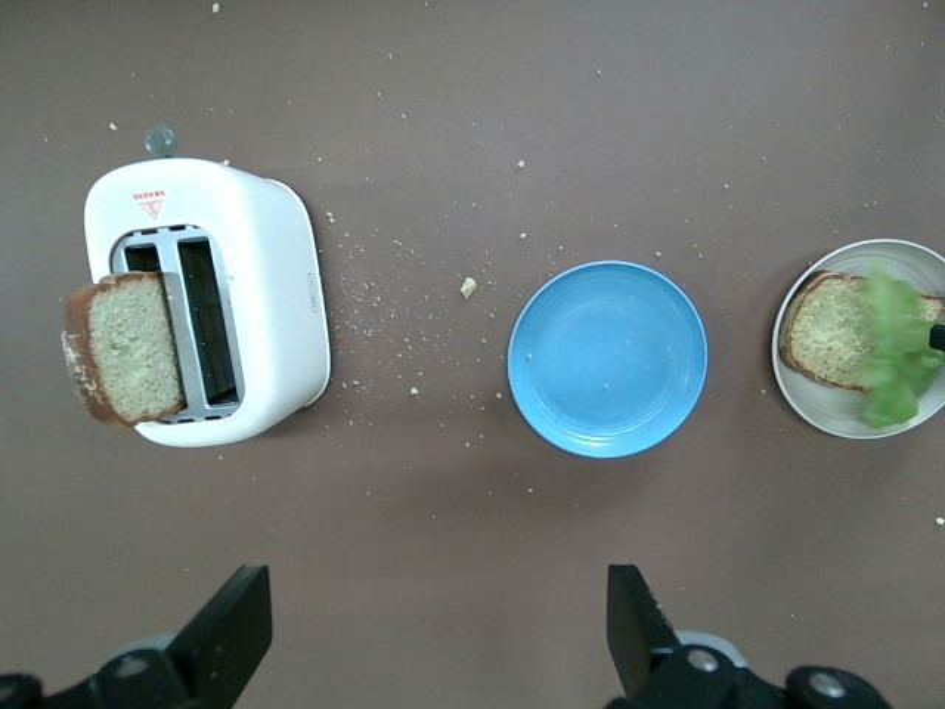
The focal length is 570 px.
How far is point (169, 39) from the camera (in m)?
0.549
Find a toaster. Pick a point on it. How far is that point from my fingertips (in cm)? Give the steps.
Where the fingertips would meet: pixel (441, 577), depth ≈ 16.4 cm
Toaster: pixel (228, 235), depth ≈ 42.0 cm
Forward = object depth - fingertip depth = 42.0 - 16.4 = 25.6 cm
Right of the fingertips ≈ -17.4 cm
Down from the fingertips ≈ -15.5 cm
Distance = √(forward² + right² + down²) = √(25.6² + (-17.4)² + (-15.5)²) = 34.6 cm
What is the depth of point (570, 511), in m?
0.615
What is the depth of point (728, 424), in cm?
59.5
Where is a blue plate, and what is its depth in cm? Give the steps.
Location: (609, 353)
Edge pixels: (508, 359), (706, 359)
Span in the image = 706 - 508 = 198 px
Actual span ≈ 19.4 cm
Distance from the camera = focal length × actual span / span in the image = 570 × 19.4 / 198 = 55.8 cm
